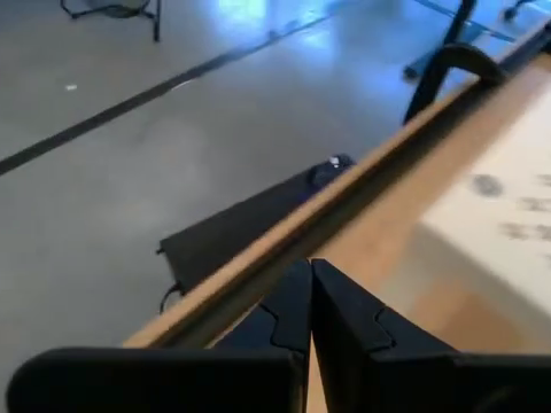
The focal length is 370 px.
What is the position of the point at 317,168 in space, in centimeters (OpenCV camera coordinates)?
(9.4, -8.7, 84.1)

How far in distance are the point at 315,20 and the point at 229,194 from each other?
1.40 metres

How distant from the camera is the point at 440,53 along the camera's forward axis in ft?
1.37

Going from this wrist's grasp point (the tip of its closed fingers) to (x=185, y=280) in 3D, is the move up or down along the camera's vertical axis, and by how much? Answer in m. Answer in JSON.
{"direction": "down", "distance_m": 0.114}

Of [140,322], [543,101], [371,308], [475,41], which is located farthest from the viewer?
[475,41]

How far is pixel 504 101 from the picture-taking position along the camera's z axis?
0.42m

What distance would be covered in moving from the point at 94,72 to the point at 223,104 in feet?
2.18

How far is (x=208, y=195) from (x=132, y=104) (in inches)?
24.87

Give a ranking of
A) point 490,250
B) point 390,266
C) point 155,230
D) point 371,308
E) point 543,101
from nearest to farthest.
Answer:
1. point 371,308
2. point 490,250
3. point 543,101
4. point 390,266
5. point 155,230

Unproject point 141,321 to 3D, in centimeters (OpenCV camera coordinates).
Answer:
(-40.5, 34.9, 111.3)

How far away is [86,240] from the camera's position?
4.129 feet

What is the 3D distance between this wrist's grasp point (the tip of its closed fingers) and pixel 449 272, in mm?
47

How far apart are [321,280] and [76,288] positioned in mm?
1270

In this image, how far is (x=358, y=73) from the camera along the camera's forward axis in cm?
193.0

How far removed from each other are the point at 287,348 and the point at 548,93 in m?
0.18

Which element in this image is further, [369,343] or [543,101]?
[543,101]

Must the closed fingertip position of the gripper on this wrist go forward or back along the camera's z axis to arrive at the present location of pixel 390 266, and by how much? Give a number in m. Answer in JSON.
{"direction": "forward", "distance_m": 0.175}

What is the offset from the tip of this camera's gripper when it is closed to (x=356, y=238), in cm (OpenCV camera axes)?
(5.5, 0.5, 18.9)

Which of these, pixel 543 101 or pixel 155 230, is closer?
pixel 543 101

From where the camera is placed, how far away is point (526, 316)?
0.11 m

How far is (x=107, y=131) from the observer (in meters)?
1.57

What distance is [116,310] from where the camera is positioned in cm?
112.6

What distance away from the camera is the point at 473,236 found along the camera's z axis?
11.7cm

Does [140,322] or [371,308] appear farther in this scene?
[140,322]

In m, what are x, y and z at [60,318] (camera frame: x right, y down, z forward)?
(-0.648, 0.337, 1.100)

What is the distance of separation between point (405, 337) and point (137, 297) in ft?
3.98

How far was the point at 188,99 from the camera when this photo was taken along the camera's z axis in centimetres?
172.2
